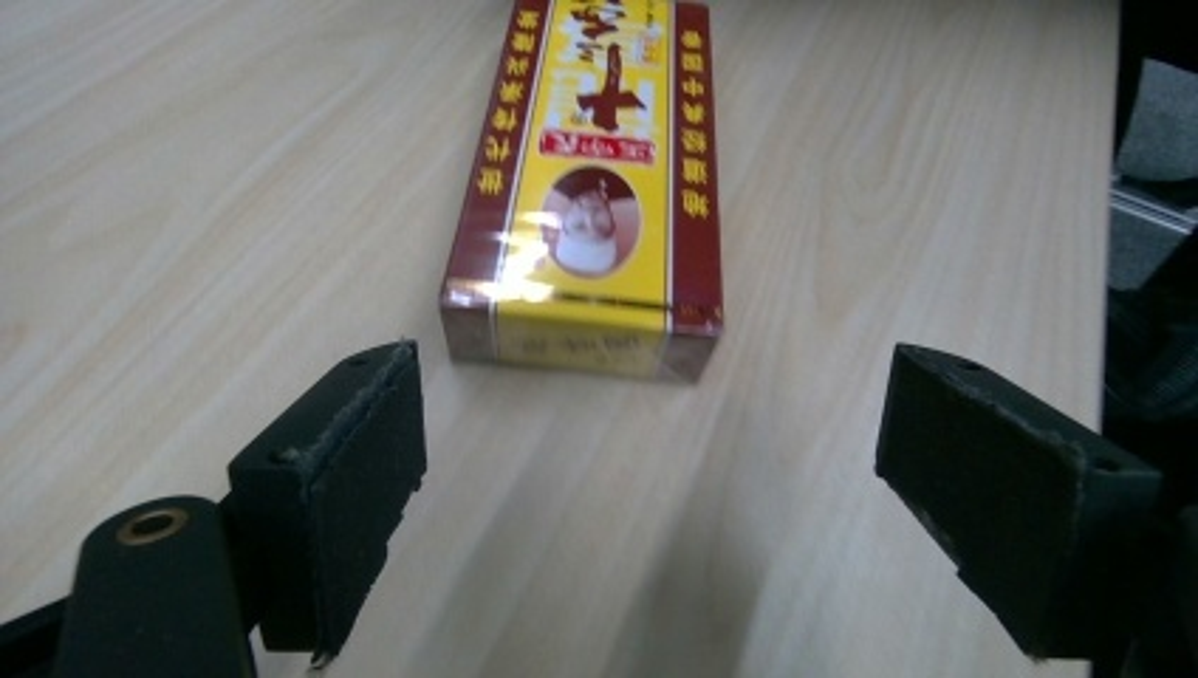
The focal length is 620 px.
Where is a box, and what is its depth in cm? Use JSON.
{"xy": [580, 289], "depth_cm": 12.8}
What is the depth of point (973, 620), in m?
0.127
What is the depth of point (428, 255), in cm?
16.1
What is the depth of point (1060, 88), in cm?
22.1
